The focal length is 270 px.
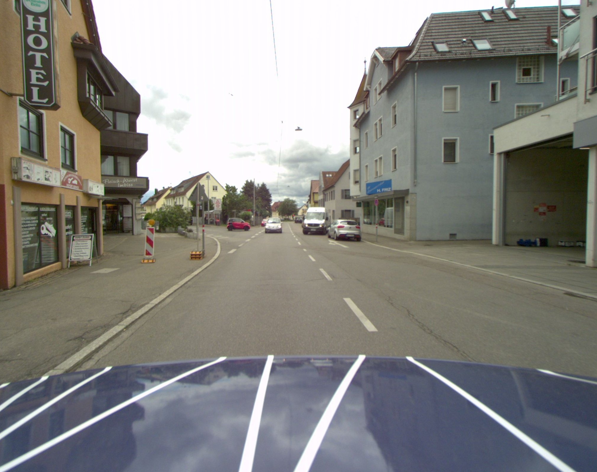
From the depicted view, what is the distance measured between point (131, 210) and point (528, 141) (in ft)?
75.0

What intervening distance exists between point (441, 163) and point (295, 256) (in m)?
11.4

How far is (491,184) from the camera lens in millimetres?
17234

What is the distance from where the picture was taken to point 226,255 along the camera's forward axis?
489 inches

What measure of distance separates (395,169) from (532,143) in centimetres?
816

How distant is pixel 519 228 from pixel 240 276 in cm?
1399

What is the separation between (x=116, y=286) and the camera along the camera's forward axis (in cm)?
635

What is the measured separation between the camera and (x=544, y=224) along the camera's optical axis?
47.3 feet

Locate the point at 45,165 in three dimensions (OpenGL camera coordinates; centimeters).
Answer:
(-708, 196, -673)

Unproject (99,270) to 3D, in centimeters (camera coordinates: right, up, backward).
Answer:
(-657, -112, -828)

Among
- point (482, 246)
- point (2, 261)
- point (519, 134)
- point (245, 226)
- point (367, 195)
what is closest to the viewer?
point (2, 261)

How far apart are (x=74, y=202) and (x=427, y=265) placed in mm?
12624

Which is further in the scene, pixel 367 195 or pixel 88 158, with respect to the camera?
pixel 367 195

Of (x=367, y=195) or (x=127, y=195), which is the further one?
(x=367, y=195)

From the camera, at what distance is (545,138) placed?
11.6 m

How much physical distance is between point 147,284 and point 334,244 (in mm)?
12089

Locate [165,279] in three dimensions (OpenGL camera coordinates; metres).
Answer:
(-3.72, -1.20, -7.19)

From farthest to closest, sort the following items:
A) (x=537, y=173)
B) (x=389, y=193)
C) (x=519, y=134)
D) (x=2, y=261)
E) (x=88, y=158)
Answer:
1. (x=389, y=193)
2. (x=537, y=173)
3. (x=519, y=134)
4. (x=88, y=158)
5. (x=2, y=261)

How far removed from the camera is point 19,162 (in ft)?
18.5

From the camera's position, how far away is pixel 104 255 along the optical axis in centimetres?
1154

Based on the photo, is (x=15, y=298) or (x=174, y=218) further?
(x=174, y=218)

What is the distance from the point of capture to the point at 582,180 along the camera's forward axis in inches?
561

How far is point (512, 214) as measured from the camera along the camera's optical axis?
563 inches
